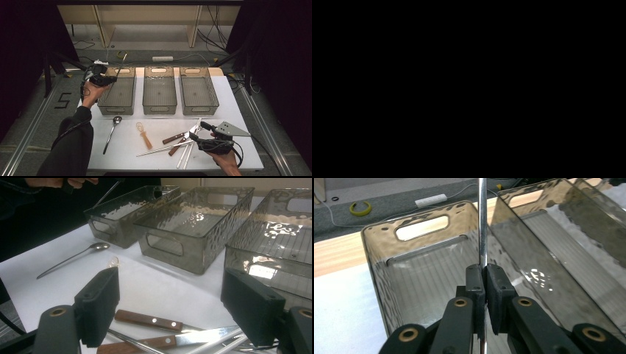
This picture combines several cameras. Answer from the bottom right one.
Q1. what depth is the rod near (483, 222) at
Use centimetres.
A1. ~9 cm

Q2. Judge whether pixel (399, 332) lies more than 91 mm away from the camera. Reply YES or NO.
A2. NO

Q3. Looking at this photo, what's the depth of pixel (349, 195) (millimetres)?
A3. ~1285 mm

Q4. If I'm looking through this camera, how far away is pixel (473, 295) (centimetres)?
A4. ~8 cm

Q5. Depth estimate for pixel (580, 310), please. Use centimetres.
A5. ~19 cm

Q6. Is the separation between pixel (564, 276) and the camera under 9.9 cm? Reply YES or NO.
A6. NO

